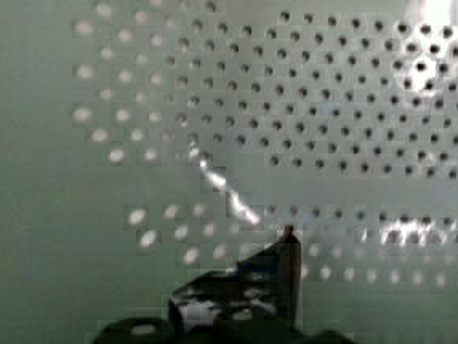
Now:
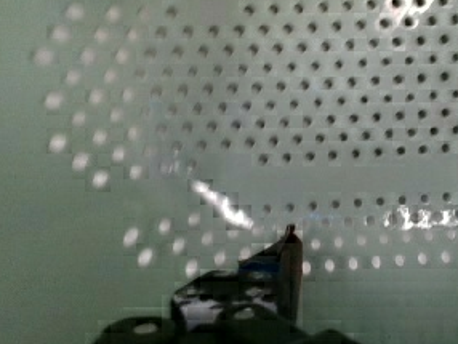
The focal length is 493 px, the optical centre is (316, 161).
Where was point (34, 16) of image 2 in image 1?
out of view
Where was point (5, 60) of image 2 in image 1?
out of view
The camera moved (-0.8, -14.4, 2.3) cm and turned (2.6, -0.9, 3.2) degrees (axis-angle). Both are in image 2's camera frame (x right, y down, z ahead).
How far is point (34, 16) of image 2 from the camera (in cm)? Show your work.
Same point in image 1: out of view, so can't triangulate
Estimated depth ≈ 18.4 cm
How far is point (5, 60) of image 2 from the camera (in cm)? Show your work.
Same point in image 1: out of view, so can't triangulate
Estimated depth ≈ 18.5 cm
